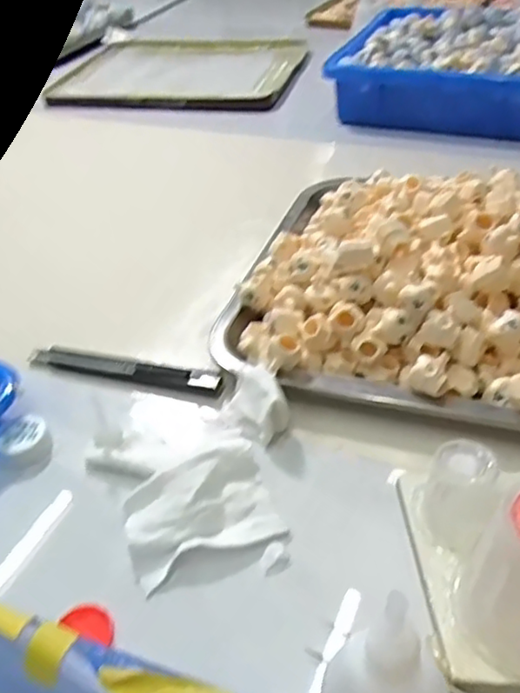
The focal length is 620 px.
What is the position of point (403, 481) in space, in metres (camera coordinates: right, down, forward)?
(0.072, 0.068, 0.310)

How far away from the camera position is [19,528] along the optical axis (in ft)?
1.035

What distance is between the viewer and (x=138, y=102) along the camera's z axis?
0.760 m

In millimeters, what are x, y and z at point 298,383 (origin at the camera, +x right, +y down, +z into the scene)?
(22, 21, 357)

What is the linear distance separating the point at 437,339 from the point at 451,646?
15.9 centimetres

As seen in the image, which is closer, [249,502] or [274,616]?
[274,616]

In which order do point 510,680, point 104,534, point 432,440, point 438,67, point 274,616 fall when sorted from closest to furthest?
point 510,680
point 274,616
point 104,534
point 432,440
point 438,67

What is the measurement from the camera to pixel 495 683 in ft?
0.754

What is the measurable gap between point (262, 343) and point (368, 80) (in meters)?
0.386

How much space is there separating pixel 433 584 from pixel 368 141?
50.3 cm

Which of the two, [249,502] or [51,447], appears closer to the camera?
[249,502]

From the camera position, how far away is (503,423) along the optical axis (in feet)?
1.066

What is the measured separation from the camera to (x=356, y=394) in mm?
351

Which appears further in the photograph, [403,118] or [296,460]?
[403,118]

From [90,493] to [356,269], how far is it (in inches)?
7.71

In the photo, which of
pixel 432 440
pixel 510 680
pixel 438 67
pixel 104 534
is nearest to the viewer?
pixel 510 680

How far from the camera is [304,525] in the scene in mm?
301

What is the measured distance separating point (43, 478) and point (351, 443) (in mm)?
169

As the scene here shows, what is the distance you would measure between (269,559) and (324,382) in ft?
0.357

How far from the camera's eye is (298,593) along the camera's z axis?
0.274 metres

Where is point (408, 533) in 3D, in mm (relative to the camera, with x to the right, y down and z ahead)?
(70, 88, 288)

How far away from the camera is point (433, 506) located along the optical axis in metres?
0.293

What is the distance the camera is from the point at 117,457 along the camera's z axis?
33.5 centimetres
